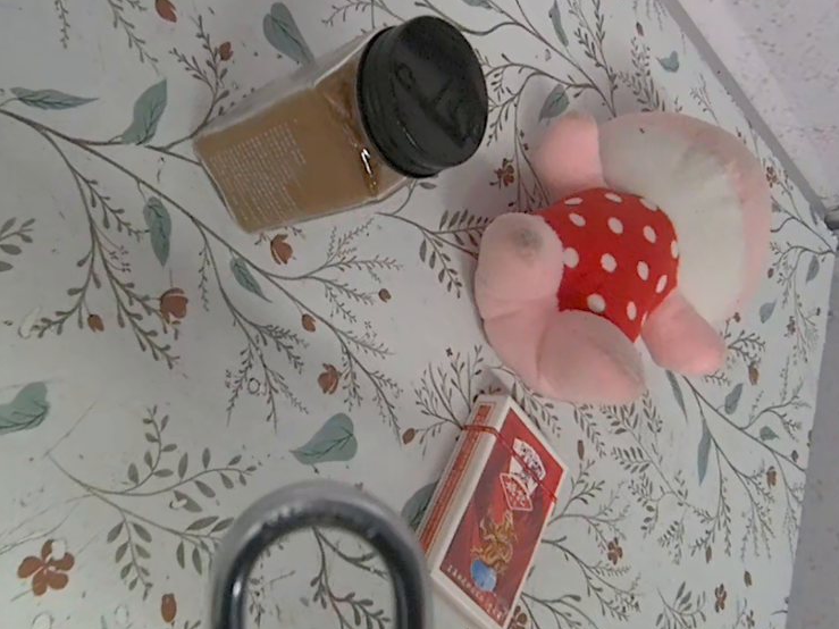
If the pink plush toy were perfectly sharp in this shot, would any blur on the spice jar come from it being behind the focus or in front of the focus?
in front of the focus

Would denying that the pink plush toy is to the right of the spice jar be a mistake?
yes

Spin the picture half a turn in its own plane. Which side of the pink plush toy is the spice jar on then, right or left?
right

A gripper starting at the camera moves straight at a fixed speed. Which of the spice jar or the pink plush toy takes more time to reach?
the pink plush toy

